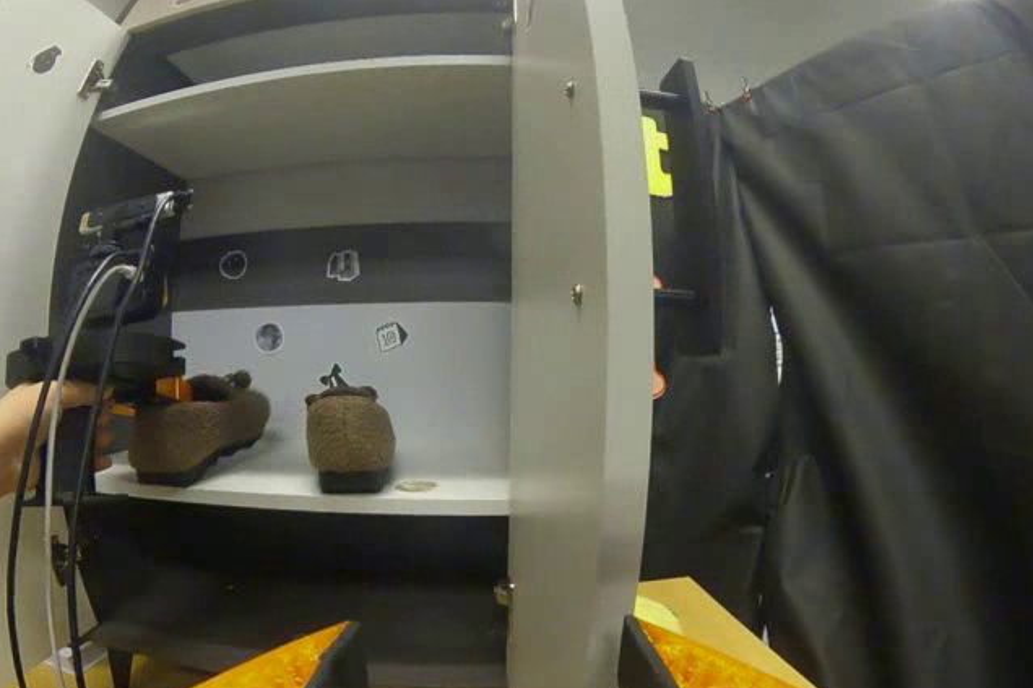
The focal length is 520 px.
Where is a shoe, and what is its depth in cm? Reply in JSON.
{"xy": [351, 443], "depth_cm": 42.1}
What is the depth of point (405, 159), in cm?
64.9
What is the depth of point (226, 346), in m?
0.66
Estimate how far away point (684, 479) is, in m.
1.07
